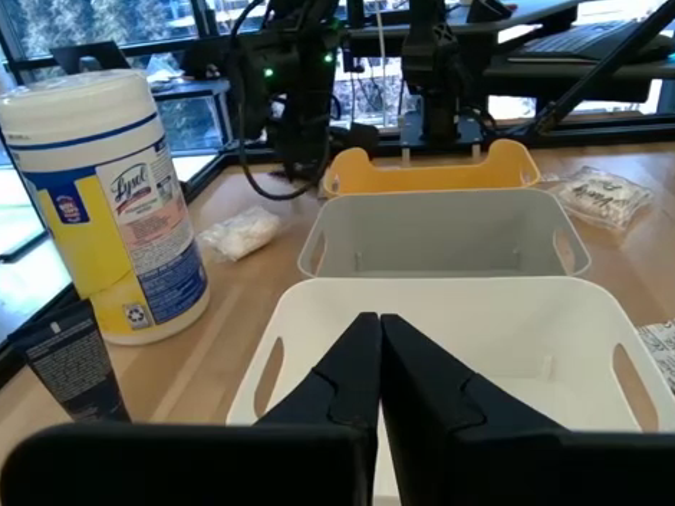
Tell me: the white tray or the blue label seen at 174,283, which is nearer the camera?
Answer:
the white tray
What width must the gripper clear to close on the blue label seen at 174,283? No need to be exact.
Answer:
approx. 2 inches
